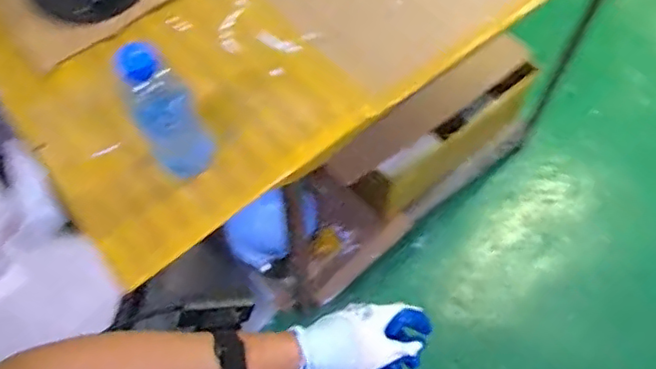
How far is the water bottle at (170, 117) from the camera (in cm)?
69.5
